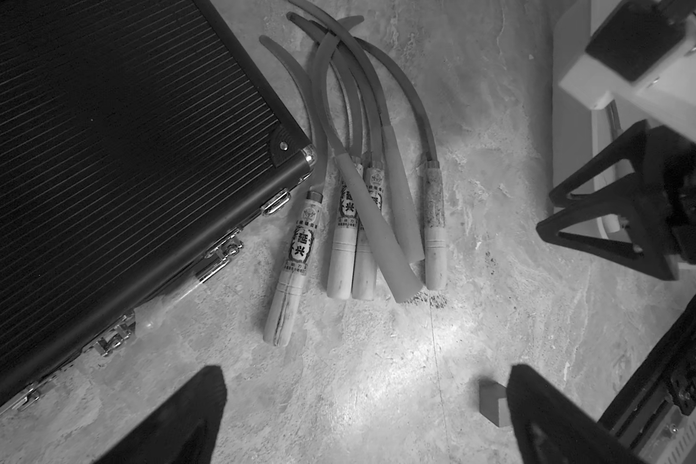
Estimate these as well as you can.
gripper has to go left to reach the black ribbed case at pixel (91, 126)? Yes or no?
yes
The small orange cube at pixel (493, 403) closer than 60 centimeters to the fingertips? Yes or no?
yes
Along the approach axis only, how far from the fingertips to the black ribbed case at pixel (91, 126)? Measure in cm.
13.6
